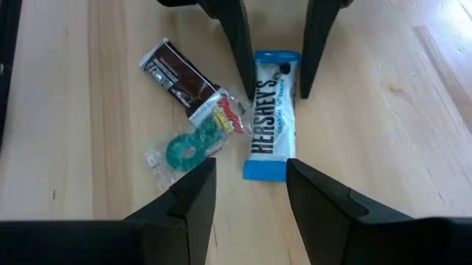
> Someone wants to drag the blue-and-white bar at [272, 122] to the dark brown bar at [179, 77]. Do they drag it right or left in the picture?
left
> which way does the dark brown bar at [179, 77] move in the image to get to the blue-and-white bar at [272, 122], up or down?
down
